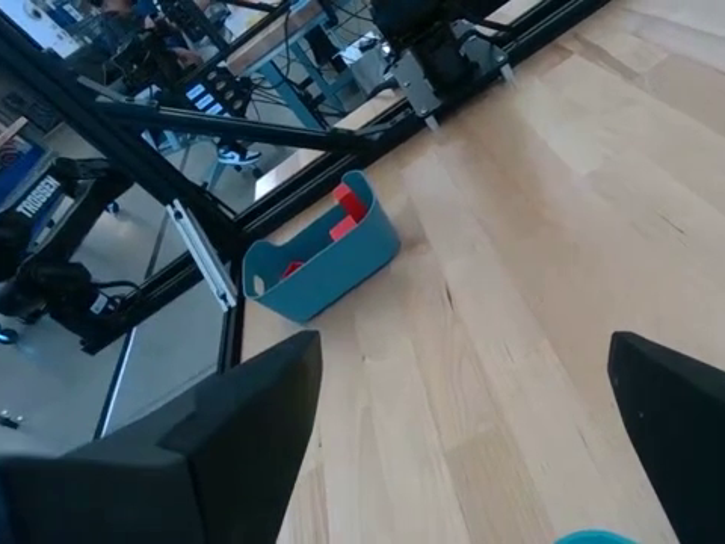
- Approach-axis distance from fingertips to the red block at column 345, row 195, please.
[a] 0.212 m
[b] 0.339 m
- b
- The red block at column 345, row 195, left or right of the fingertips, and how much?
[a] right: 0.082 m
[b] left: 0.082 m
- b
